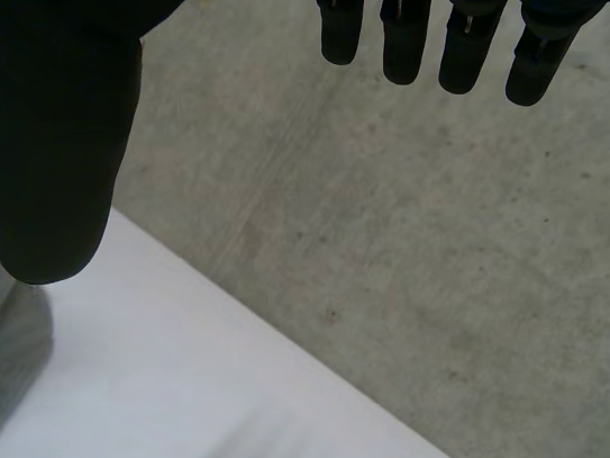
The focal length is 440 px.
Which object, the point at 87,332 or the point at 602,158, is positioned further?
the point at 602,158

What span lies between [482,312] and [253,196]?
0.401 m

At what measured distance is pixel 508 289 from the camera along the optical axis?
62.3 cm

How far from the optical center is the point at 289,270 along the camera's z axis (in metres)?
0.725

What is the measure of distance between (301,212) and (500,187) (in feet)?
0.986

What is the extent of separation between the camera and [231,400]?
1.594ft

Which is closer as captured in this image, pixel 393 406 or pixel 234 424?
pixel 234 424

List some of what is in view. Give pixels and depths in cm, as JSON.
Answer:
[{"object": "table", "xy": [210, 424], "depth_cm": 43.3}]

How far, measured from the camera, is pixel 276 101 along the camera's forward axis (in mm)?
723

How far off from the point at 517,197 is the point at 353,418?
384 mm

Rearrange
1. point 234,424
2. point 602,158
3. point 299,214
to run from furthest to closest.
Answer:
point 299,214 → point 602,158 → point 234,424

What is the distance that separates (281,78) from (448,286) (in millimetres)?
419

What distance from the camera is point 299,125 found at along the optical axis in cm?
71.3

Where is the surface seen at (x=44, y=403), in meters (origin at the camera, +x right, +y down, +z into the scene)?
(-0.208, 0.140, 0.354)

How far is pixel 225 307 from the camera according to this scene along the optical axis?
0.696 meters

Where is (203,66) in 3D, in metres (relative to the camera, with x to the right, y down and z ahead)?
(-0.171, -0.274, 0.761)

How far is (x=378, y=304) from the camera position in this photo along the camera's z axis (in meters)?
0.681

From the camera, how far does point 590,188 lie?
23.15 inches
